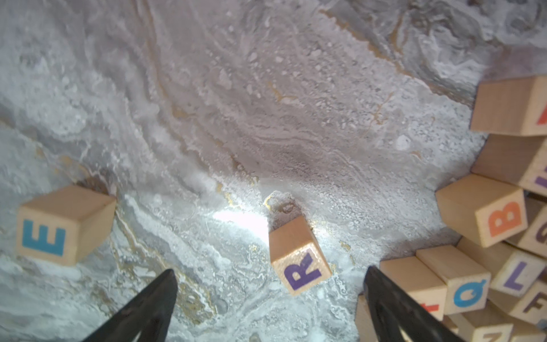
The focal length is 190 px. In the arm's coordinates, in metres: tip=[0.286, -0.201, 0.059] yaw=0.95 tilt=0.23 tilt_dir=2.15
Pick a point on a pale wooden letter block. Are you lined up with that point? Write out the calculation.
Pale wooden letter block: pixel (65, 220)
Spot straight below the gripper: (266, 223)
Offset right in the picture ≈ -0.108 m
Offset up in the picture ≈ 0.022 m
Picture right, in the arm's axes = (cos(yaw), sin(yaw)) = (cos(0.95), sin(0.95)) = (0.582, 0.813)
Picture up, in the arm's axes = (-sin(yaw), cos(yaw)) = (-0.813, 0.582)
Move = offset right * picture right + offset up * picture up = -0.108 * (0.582, 0.813) + 0.022 * (-0.813, 0.582) = (-0.081, -0.075) m
Target = tip + move = (0.286, -0.201) + (-0.081, -0.075) = (0.205, -0.276) m
Length of the move = sqrt((-0.081)^2 + (-0.075)^2) = 0.110 m
Lined up (within 0.02 m)? 0.110 >= 0.02, so no
